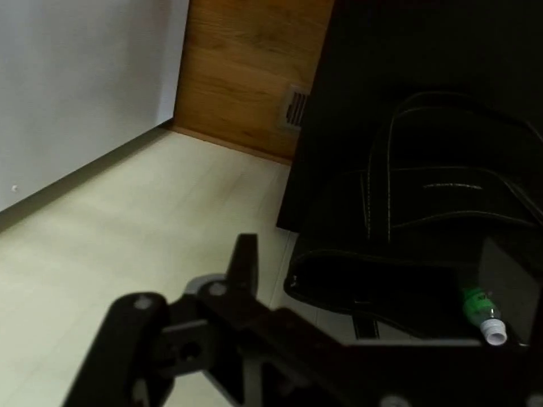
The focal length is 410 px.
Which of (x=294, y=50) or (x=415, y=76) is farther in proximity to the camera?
(x=294, y=50)

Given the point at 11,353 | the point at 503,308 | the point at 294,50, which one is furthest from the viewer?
the point at 294,50

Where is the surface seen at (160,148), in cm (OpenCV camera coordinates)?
(-31.4, -15.7, 119.6)

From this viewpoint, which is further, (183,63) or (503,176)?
(183,63)

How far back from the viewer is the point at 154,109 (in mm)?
1155

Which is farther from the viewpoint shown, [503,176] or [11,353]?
[503,176]

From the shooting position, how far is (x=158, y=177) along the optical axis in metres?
1.05

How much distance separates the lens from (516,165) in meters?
0.73

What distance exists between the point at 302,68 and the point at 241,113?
226mm

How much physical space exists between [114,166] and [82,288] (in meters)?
0.44

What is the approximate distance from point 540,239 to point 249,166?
0.82m

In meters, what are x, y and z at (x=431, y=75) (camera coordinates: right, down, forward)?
(0.278, -0.223, 0.711)

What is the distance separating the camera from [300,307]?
0.73 meters

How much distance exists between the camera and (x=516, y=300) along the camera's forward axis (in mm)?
131

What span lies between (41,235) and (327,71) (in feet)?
1.95

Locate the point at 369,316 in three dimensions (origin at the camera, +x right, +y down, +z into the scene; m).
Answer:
(0.133, 0.154, 0.555)

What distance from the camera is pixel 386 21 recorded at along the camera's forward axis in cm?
69.6

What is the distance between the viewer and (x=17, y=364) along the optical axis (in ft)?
1.78

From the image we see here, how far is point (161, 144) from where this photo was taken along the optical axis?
48.01 inches

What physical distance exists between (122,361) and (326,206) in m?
0.61

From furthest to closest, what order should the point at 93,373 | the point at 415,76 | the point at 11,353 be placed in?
the point at 415,76 → the point at 11,353 → the point at 93,373

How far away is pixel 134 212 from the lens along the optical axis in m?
0.89

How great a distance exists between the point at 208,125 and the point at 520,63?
2.857 ft
